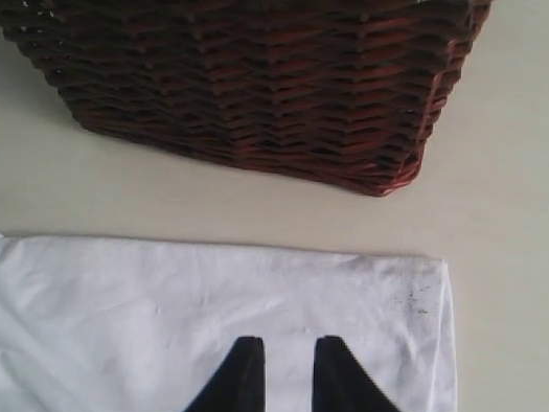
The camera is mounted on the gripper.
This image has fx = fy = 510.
[request] The basket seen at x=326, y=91: still ahead of the fingertips after they advance 40 centimeters in the direction they face?
[reply] No
[request] From the wrist cam's point of view, where is the basket relative to the gripper's aim, horizontally and vertically in centimetres?
[reply] 2.2 centimeters to the right and 4.6 centimeters up to line up with the basket.
